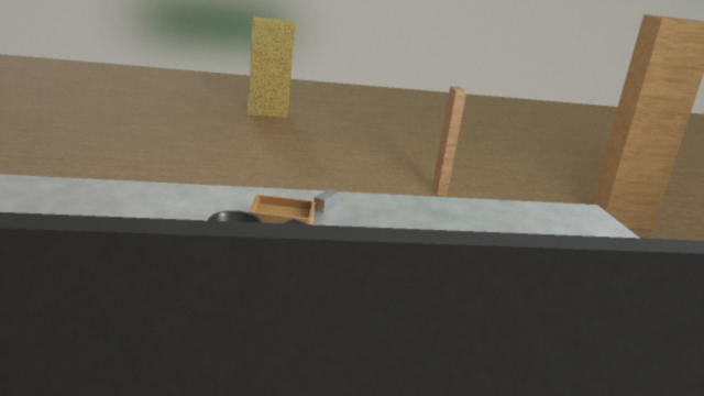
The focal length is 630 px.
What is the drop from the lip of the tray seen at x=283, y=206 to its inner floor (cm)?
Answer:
1.5
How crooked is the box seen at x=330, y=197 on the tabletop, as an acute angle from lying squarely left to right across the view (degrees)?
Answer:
63
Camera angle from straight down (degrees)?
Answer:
68
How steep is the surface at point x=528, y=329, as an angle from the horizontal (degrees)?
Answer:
90
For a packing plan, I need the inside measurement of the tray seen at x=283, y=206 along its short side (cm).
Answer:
7.0
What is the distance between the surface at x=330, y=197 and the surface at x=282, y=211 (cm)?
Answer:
9.2
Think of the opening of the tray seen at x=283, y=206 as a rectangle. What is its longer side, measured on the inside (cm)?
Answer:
9.3
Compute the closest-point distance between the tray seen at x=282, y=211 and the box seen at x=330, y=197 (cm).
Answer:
0.7
